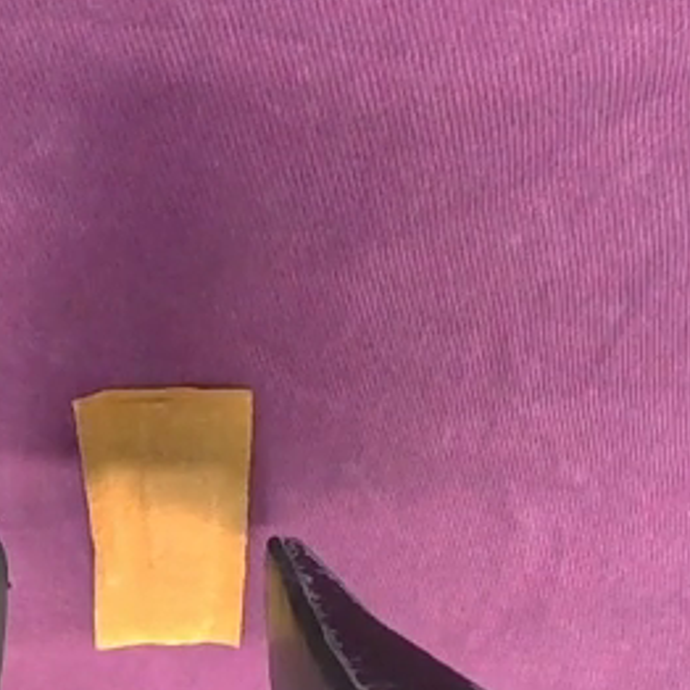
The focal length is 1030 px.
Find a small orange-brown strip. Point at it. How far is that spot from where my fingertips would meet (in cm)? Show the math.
Where the fingertips would meet: at (136, 555), depth ~ 14.8 cm
Small orange-brown strip: at (167, 454), depth ~ 14.7 cm
Forward = object depth - fingertip depth = 14.7 - 14.8 = -0.1 cm
Right of the fingertips ~ 0.4 cm
Down from the fingertips ~ -1.5 cm
Total distance = sqrt(forward**2 + right**2 + down**2) = sqrt((-0.1)**2 + 0.4**2 + (-1.5)**2) = 1.6 cm
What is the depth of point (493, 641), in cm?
17.6
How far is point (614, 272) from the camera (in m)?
0.126
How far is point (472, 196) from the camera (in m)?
0.119
